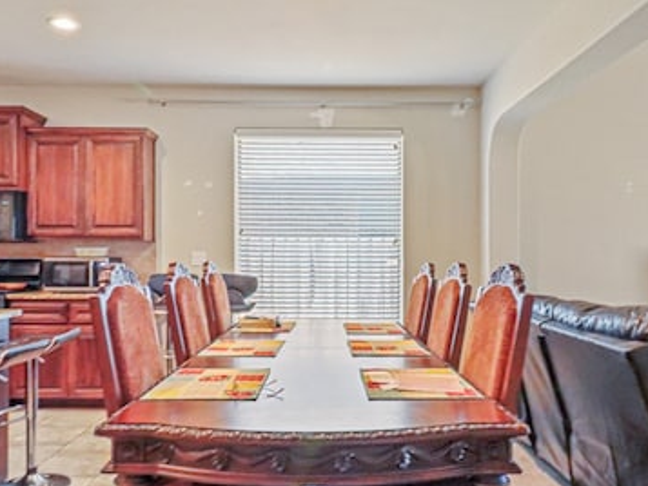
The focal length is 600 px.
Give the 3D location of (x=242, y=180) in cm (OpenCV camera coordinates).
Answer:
(-70, -54, 517)

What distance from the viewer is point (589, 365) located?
2.32 meters

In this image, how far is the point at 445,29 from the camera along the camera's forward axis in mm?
3771

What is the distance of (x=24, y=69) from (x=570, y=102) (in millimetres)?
4428

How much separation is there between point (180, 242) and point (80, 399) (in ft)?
4.89

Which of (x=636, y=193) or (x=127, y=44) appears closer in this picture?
(x=127, y=44)

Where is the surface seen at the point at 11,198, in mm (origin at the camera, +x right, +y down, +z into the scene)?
(-2455, -349, 4691)

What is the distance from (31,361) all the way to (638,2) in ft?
10.6

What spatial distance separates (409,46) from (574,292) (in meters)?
2.52

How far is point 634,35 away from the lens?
2.84 metres

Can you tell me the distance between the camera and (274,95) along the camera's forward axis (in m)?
5.16

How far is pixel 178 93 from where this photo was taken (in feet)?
16.9

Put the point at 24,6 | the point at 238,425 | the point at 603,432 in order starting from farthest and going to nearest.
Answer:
the point at 24,6, the point at 603,432, the point at 238,425

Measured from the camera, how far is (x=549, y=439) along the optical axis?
3.11 meters

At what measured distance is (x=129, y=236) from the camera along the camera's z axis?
15.9 ft

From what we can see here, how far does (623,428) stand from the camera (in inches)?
86.4

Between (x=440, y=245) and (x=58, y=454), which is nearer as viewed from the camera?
(x=58, y=454)

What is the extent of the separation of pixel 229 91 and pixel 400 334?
118 inches

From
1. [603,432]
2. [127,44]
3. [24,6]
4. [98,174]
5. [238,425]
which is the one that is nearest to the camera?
[238,425]

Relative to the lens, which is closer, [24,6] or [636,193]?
[24,6]

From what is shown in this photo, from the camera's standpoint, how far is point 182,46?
4088 mm

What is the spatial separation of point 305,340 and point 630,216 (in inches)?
140

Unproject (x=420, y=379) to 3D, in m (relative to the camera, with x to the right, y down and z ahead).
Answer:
(0.32, 0.45, 2.00)
